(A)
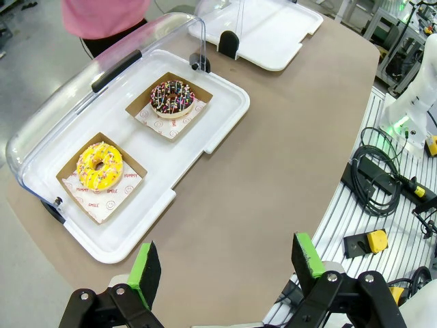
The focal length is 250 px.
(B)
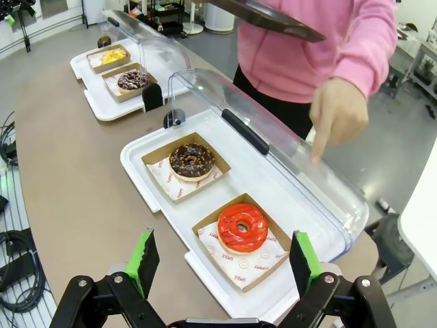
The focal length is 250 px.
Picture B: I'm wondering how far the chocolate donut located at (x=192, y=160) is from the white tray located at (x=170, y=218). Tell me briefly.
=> Straight line: 0.130 meters.
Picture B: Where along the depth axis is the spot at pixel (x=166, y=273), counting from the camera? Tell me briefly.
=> Estimated at 0.398 meters.
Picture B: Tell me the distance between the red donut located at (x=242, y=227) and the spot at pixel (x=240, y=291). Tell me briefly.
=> roughly 0.121 meters
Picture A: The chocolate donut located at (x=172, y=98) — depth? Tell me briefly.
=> About 0.492 meters from the camera.
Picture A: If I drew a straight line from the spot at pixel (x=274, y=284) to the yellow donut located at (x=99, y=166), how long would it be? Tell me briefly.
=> Close to 0.385 meters.
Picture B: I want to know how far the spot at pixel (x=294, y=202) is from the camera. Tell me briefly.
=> About 0.507 meters from the camera.
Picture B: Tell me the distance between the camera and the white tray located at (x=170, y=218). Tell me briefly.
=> About 0.452 meters from the camera.
